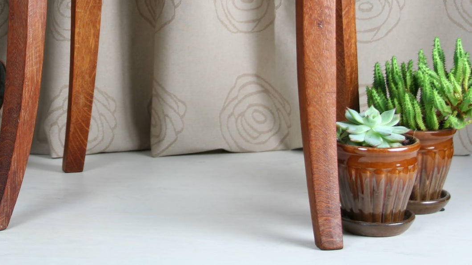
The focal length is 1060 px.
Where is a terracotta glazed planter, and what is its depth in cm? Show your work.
Position in the image: (377, 188)
Endpoints: (370, 235), (381, 148)
Size in pixels = √((381 - 370)² + (235 - 148)²) = 88 px
Real size ≈ 9.7 cm
Distance = focal length · real size / size in pixels = 1060 · 9.7 / 88 = 116.8 cm
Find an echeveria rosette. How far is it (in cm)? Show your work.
Position in the image: (371, 129)
Endpoints: (336, 126), (408, 131)
Size in pixels = √((408 - 336)² + (131 - 126)²) = 72 px
Real size ≈ 8.0 cm
Distance = focal length · real size / size in pixels = 1060 · 8.0 / 72 = 117.8 cm
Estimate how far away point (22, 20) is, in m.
1.16
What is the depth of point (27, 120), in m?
1.17
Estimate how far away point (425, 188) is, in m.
1.26
